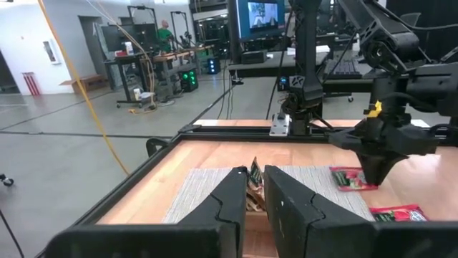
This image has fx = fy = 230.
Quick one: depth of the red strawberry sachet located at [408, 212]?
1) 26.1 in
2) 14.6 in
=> 2
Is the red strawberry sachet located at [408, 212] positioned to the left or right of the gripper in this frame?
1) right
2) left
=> 1
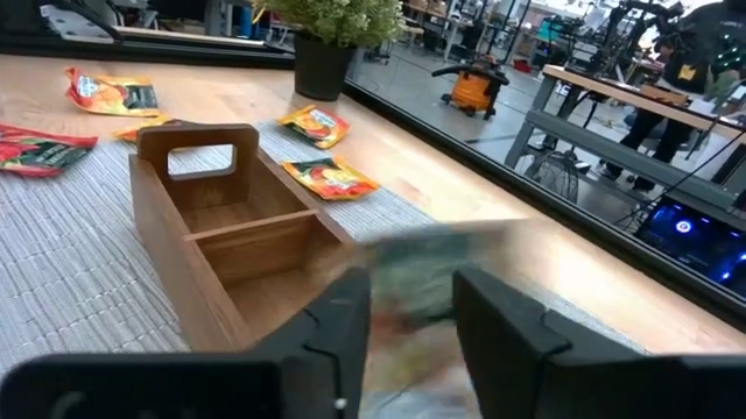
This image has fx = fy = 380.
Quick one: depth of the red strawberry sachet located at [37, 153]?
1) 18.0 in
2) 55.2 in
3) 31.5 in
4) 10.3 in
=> 4
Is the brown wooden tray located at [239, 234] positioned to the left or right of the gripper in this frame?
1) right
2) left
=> 2
